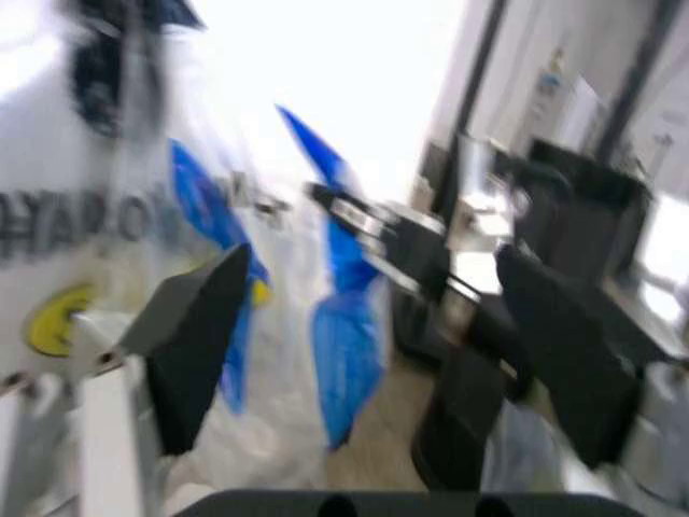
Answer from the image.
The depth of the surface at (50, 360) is 31.5cm.
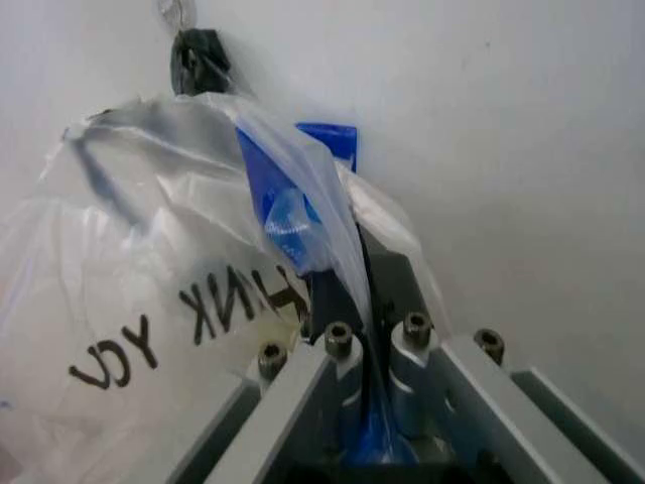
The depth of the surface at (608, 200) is 29.5cm.
